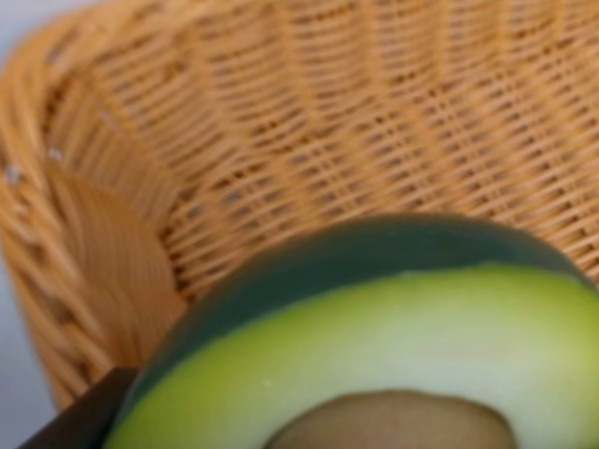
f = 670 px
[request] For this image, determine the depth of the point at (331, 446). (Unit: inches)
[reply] 3.0 inches
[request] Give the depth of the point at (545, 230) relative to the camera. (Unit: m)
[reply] 0.221 meters
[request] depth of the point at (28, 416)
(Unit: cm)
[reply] 17.9 centimeters
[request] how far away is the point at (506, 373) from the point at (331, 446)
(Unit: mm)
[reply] 22 millimeters
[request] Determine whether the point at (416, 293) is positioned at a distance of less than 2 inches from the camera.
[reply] nope
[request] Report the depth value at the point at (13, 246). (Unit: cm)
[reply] 14.4 centimeters
